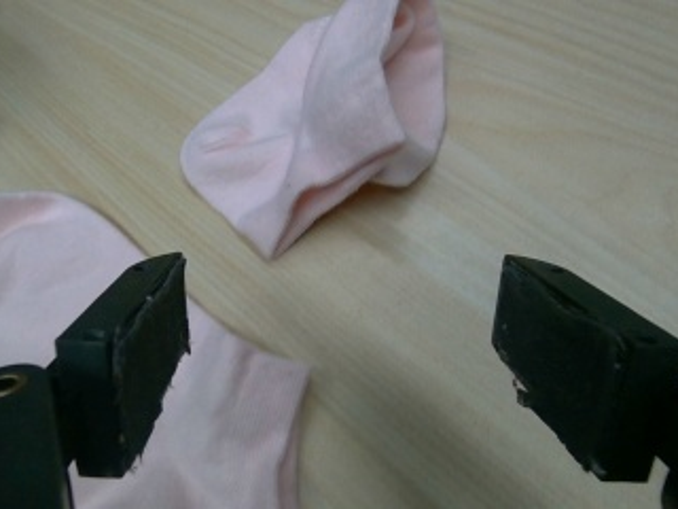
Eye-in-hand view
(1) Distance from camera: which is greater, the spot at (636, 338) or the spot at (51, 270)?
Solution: The spot at (51, 270) is more distant.
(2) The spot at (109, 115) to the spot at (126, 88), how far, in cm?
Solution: Roughly 1.7 cm in a straight line.
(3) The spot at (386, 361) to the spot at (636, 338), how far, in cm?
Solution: I'd say 8.4 cm.
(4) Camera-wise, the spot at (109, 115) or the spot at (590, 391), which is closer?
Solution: The nearer one is the spot at (590, 391).
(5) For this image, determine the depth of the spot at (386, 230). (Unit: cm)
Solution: The spot at (386, 230) sits about 16.3 cm away.
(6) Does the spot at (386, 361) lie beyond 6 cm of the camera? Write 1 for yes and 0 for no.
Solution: 1
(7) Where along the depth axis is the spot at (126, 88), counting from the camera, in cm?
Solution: Estimated at 20.9 cm.
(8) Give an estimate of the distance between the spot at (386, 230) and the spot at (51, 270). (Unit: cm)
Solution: It's about 12.9 cm.
